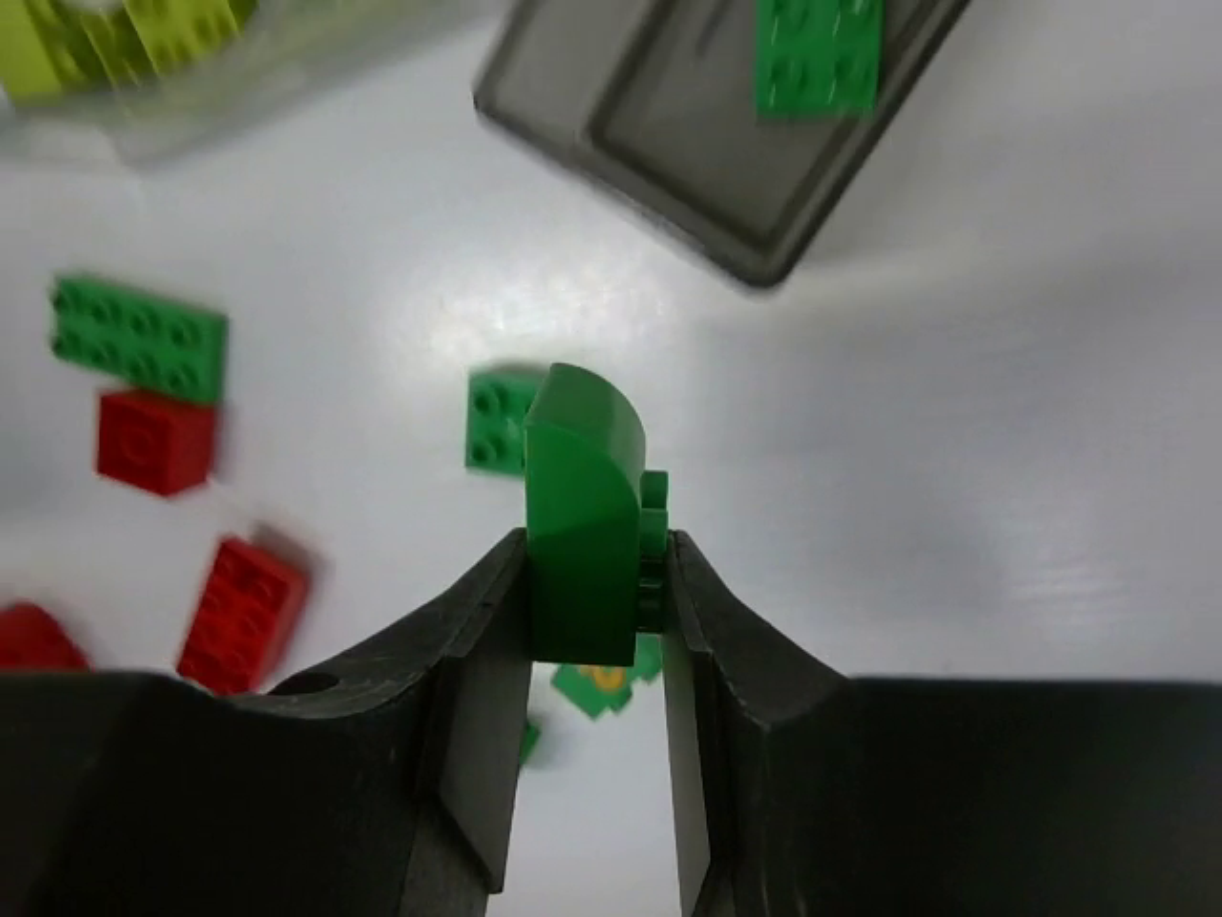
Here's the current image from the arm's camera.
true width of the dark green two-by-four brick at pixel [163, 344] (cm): 3.2
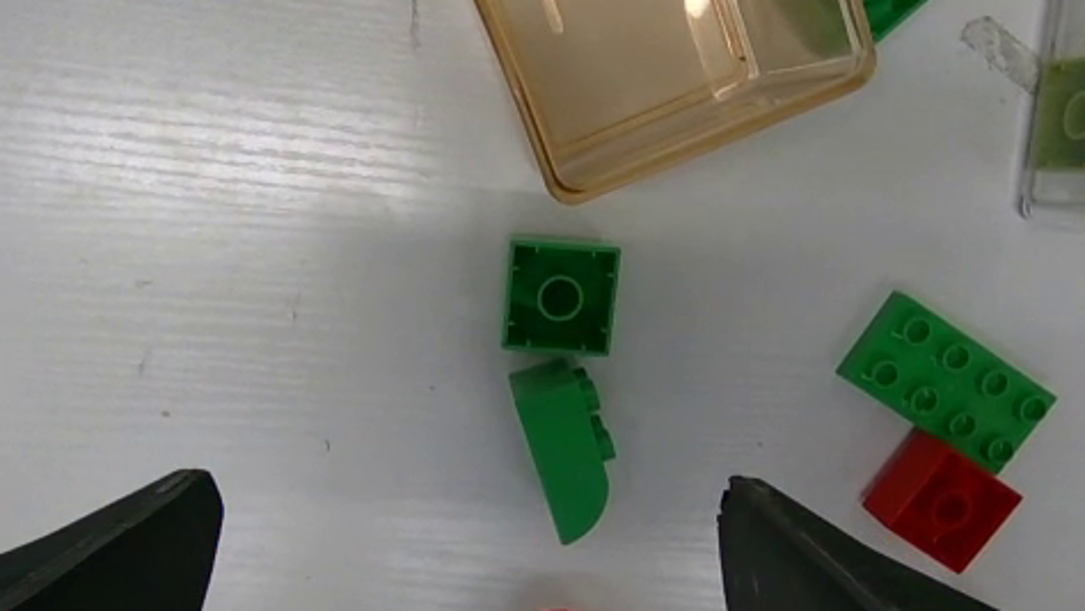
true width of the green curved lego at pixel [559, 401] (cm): 2.4
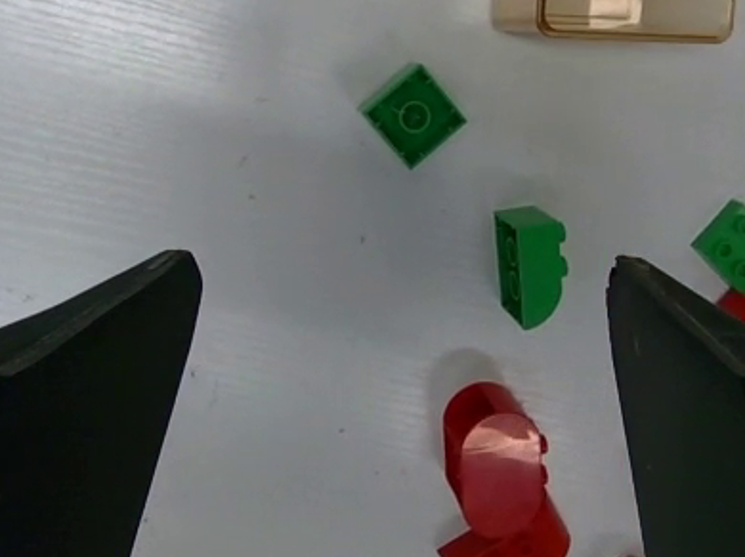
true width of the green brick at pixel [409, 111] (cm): 3.1
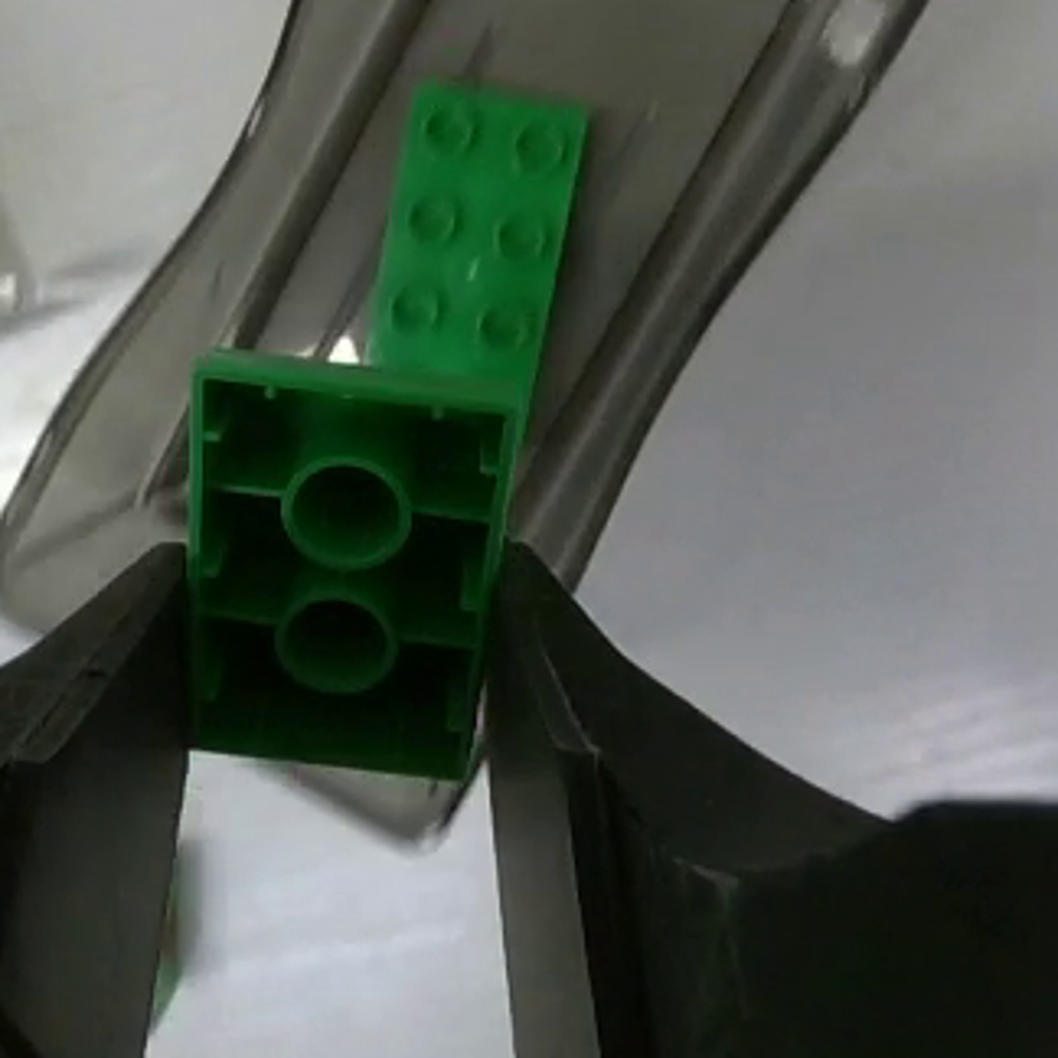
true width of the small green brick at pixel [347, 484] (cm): 3.1
